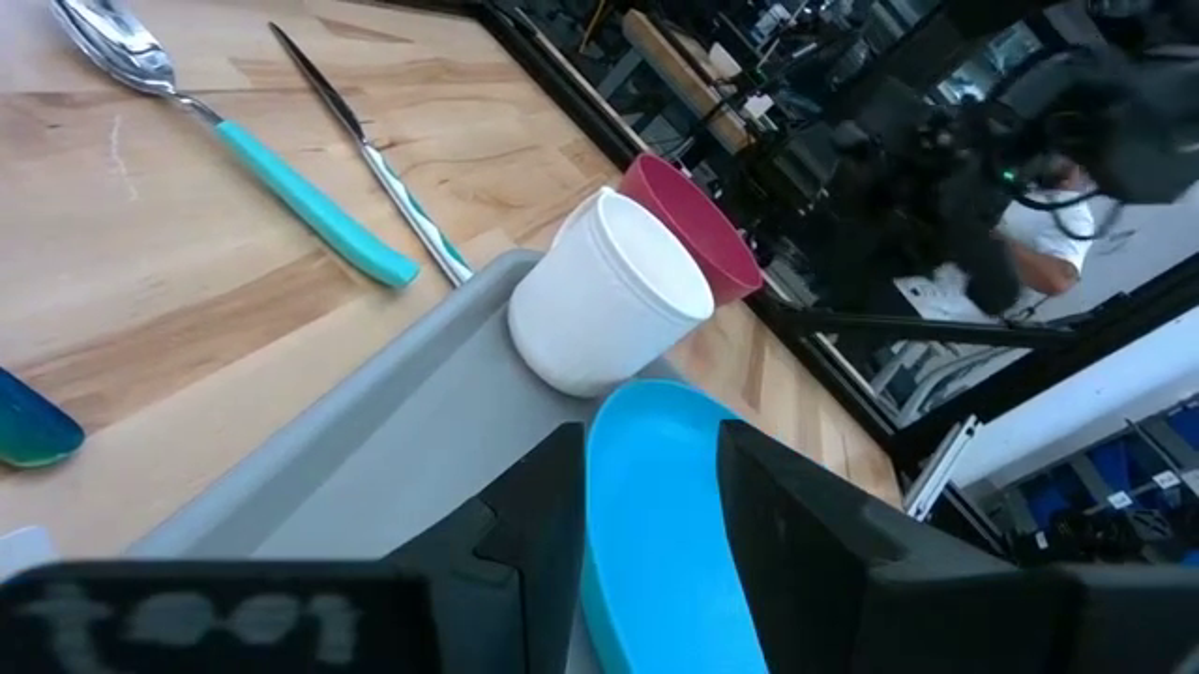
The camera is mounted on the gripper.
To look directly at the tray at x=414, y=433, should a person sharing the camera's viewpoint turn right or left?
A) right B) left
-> B
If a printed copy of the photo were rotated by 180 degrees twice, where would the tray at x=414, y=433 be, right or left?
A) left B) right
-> A
